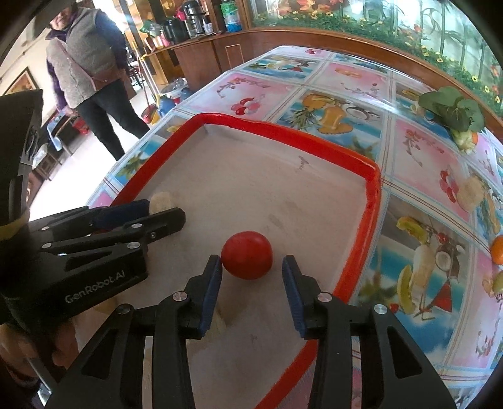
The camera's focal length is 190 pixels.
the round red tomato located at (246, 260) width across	3.2 cm.
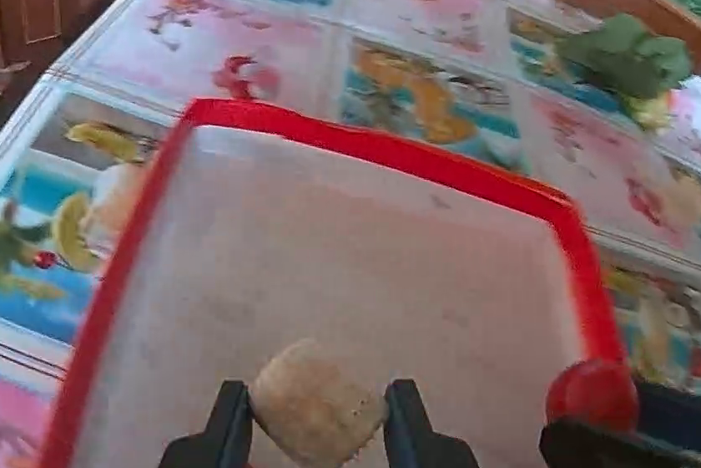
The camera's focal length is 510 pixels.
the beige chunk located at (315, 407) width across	3.0 cm.
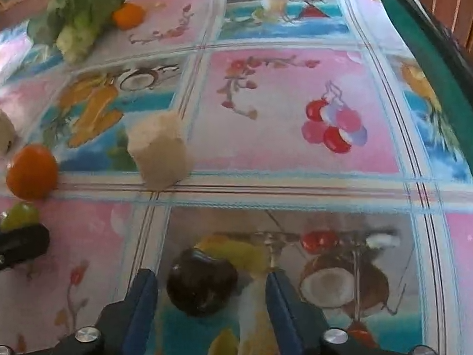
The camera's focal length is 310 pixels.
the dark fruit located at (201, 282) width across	2.7 cm.
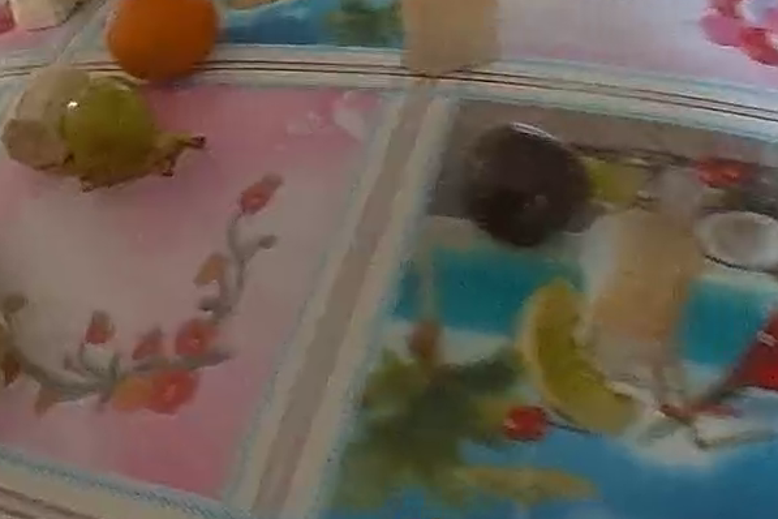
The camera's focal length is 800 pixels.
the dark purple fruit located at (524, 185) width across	3.0 cm.
